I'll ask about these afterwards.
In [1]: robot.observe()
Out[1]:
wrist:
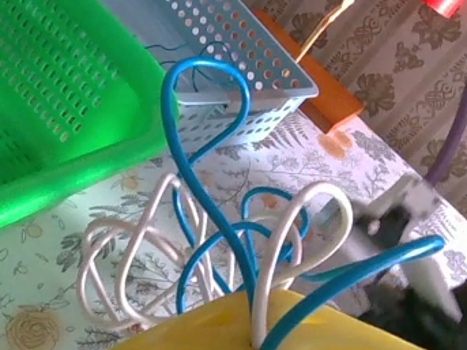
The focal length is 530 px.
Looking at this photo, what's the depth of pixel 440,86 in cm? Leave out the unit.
73.5
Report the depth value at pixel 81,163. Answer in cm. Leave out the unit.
24.6
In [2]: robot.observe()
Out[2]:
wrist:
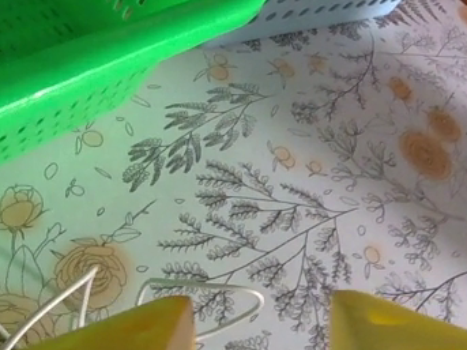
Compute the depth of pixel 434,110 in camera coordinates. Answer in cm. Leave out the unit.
36.5
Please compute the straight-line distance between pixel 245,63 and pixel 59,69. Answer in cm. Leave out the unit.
19.2
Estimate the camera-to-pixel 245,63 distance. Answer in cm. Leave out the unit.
31.3
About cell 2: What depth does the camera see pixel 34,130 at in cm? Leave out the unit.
19.6
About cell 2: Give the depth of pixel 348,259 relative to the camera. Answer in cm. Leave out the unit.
26.4
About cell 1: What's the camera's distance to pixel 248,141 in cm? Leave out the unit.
52.5
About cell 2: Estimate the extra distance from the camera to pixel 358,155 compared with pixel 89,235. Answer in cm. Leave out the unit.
8.9
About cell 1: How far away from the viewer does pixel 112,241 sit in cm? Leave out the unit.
35.7
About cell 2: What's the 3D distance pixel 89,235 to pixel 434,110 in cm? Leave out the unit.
25.6
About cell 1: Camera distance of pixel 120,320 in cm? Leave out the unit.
31.7
